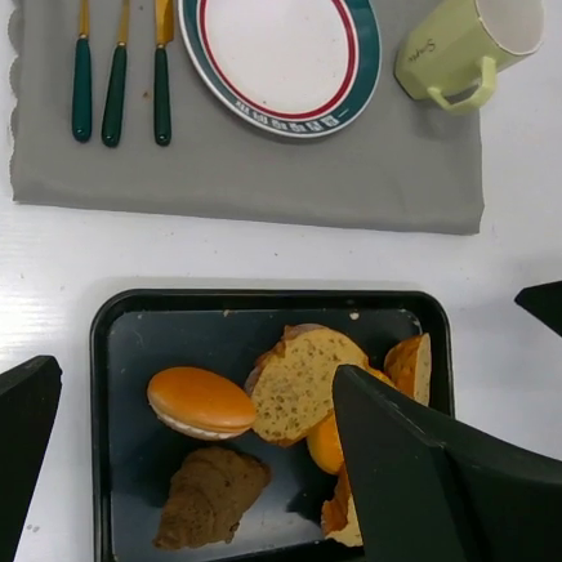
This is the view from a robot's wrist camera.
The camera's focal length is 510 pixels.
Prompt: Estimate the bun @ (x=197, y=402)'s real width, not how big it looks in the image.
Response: roughly 5.2 cm

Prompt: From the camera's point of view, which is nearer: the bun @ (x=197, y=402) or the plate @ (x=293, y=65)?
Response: The bun is closer.

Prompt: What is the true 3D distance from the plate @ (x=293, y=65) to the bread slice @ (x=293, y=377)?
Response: Around 28.4 cm.

